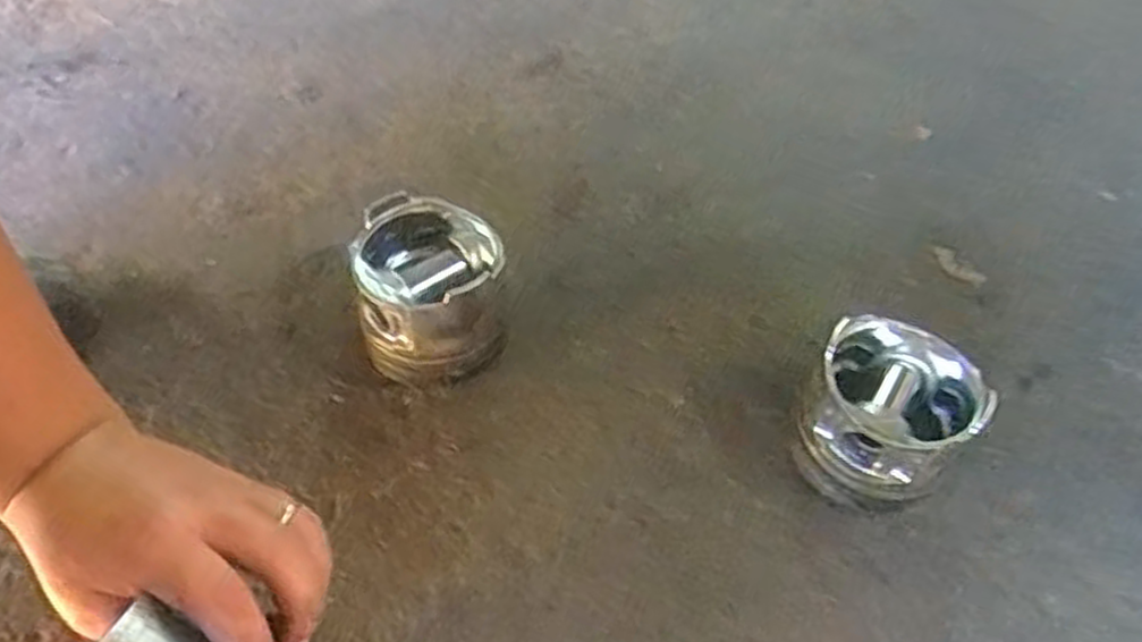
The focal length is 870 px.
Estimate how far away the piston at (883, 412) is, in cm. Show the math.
Opposite edges: (929, 331), (843, 506)
True span ≈ 11.8 cm
Apparent span = √((929 - 843)² + (506 - 331)²) = 195 px
Distance from the camera = focal length · true span / apparent span = 870 · 11.8 / 195 = 52.6 cm
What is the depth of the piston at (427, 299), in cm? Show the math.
Opposite edges: (427, 195), (427, 385)
True span ≈ 12.2 cm
Apparent span = 385 - 195 = 190 px
Distance from the camera = focal length · true span / apparent span = 870 · 12.2 / 190 = 55.9 cm
